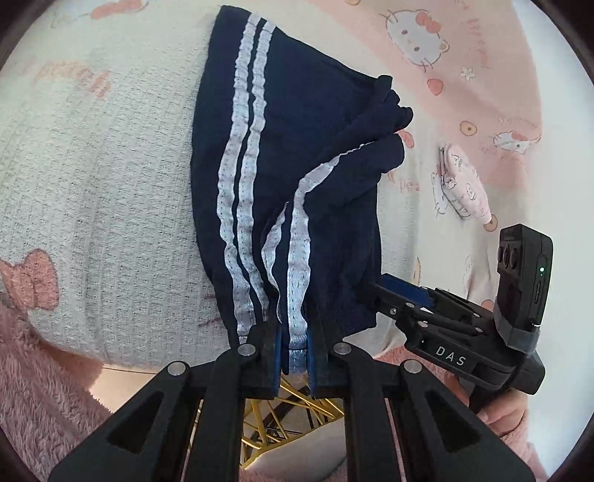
Operator: Give me the depth of point [287, 90].
Robot: 164 mm
Operator: Give me the depth of point [226, 74].
Robot: 132 mm
Operator: Give me the depth of point [297, 210].
Robot: 134 mm
Operator: Give me the depth of point [101, 275].
Robot: 105 mm
Operator: Give me the depth of point [180, 224].
Robot: 136 mm
Operator: Give me the depth of point [315, 212].
Robot: 145 mm
Operator: How far does point [160, 282] lie from the point of view of this shot?
Robot: 129 mm
